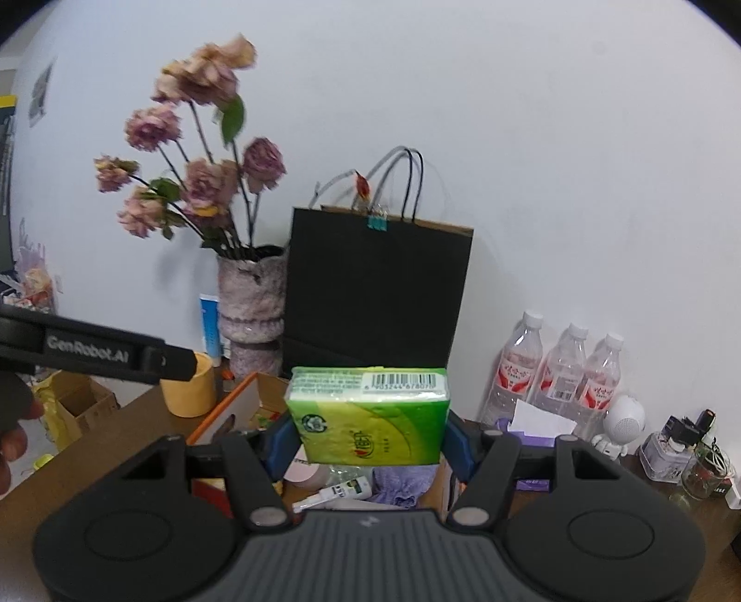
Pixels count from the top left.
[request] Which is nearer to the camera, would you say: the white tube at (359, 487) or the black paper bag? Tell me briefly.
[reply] It's the white tube.
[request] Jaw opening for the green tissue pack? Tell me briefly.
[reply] That'd be about 0.057 meters.
